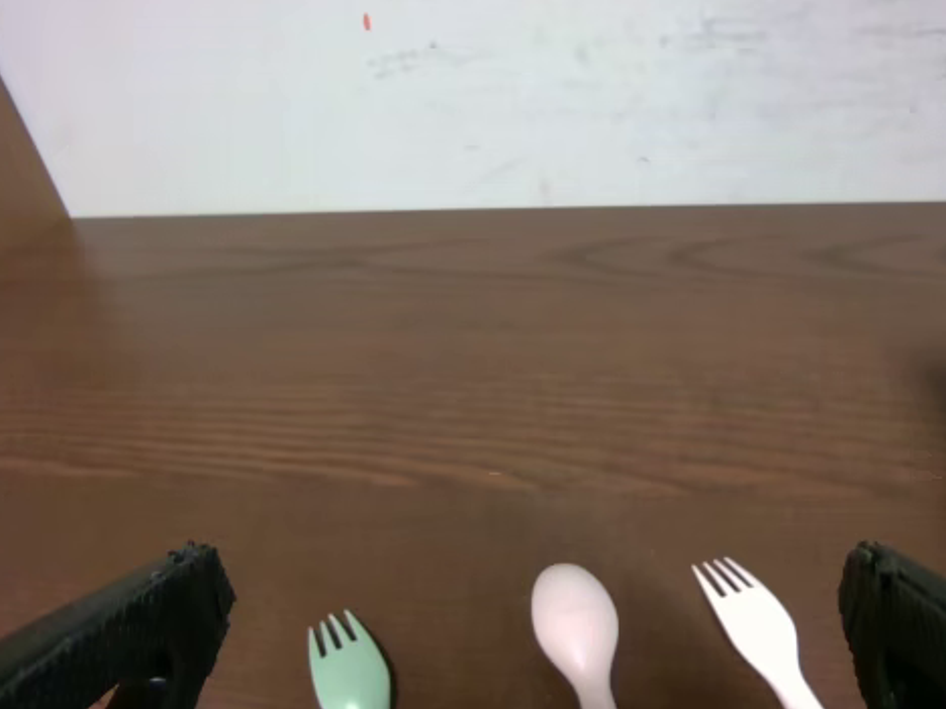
> would 2 inches of forward travel leave the gripper short of the fork at x=757, y=623
[1] No
[2] Yes
2
> From the fingertips, how would one move along the gripper's axes to arrive at the spoon?
[1] right 0.8 inches, down 5.3 inches and forward 4.6 inches
[2] right 0.8 inches, up 5.3 inches and forward 4.6 inches
1
> pointing at the fork at x=757, y=623: required horizontal and vertical move
[1] left 3.6 inches and up 5.3 inches
[2] right 3.6 inches and up 5.3 inches
[3] right 3.6 inches and down 5.3 inches
[4] left 3.6 inches and down 5.3 inches
3
